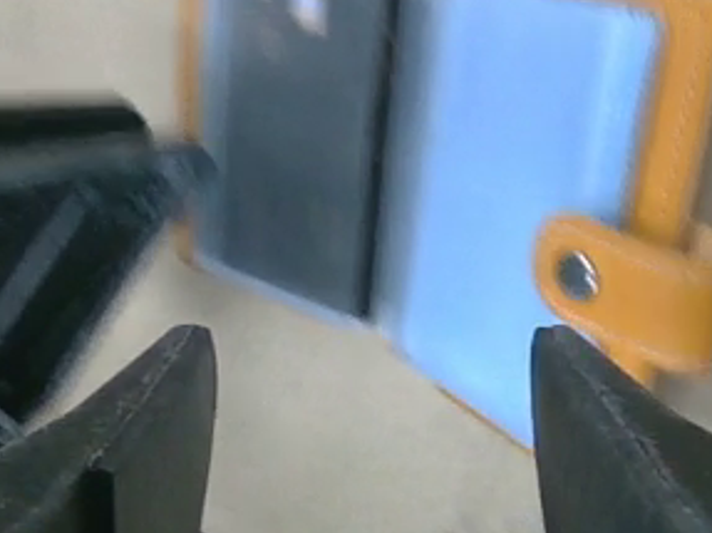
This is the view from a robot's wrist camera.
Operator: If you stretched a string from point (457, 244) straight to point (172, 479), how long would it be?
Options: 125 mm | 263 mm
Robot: 125 mm
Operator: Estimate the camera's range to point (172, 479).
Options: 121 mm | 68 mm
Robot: 121 mm
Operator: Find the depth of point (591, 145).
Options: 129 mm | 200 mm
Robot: 200 mm
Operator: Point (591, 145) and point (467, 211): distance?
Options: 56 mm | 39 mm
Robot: 39 mm
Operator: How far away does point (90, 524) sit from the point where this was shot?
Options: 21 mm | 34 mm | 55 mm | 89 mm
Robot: 89 mm
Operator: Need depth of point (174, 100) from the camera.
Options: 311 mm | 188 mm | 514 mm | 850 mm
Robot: 311 mm
